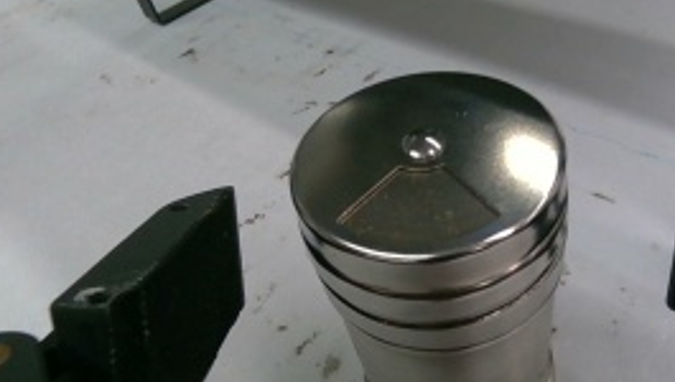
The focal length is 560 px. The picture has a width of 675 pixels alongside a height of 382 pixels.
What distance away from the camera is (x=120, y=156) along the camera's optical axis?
0.24 m

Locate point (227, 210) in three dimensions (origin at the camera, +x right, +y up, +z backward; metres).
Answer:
(-0.018, -0.003, -0.096)

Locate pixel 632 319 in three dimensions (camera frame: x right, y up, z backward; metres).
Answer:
(0.076, -0.033, -0.134)

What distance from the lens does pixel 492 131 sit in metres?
0.08

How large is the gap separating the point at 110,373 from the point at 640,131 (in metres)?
0.18

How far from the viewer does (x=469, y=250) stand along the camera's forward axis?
6.5 centimetres

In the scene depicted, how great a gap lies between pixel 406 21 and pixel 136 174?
0.464ft

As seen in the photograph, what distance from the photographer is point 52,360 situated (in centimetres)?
6.8

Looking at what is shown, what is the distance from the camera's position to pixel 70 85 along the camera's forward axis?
290 millimetres

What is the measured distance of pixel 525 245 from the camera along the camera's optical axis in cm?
6.8

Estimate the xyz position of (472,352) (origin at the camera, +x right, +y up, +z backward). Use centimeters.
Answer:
(2.0, -2.4, -8.1)

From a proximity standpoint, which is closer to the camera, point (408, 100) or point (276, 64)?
point (408, 100)

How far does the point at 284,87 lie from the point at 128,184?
0.07 m

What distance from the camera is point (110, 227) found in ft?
0.68

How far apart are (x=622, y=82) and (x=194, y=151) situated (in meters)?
0.17

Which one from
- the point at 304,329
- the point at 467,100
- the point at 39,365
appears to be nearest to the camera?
the point at 39,365

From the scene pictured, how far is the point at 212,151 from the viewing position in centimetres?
22.5

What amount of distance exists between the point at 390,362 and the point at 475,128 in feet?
0.13

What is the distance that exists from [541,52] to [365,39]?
8.2 centimetres

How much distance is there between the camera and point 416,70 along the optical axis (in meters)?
0.23

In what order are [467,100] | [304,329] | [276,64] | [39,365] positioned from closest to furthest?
[39,365] < [467,100] < [304,329] < [276,64]

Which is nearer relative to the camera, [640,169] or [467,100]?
[467,100]
